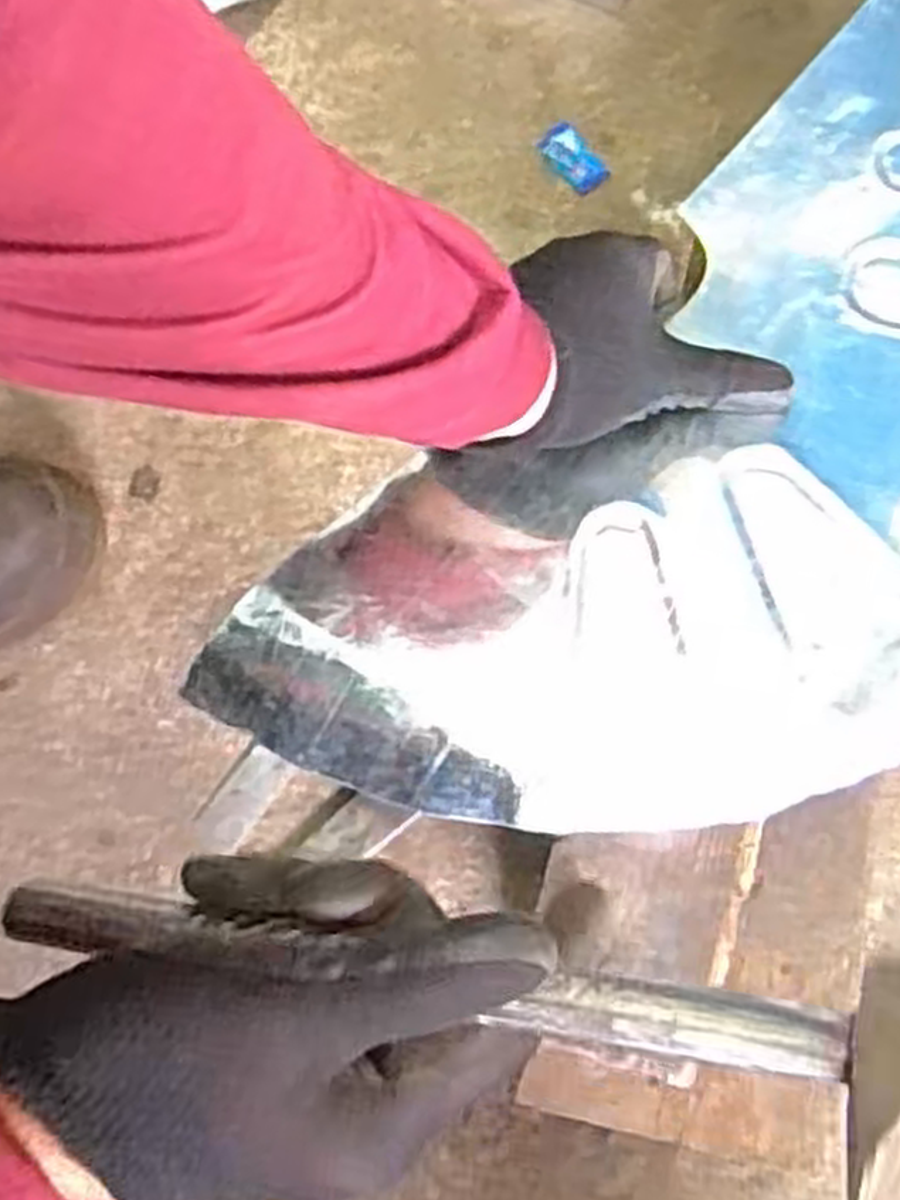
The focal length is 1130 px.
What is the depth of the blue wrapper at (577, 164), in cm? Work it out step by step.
Edges: (546, 132), (598, 189)
Real size ≈ 4.8 cm
Size in the image = √((598 − 546)² + (189 − 132)²) = 77 px
Depth = focal length × real size ÷ size in the image = 1130 × 4.8 ÷ 77 = 70.4 cm
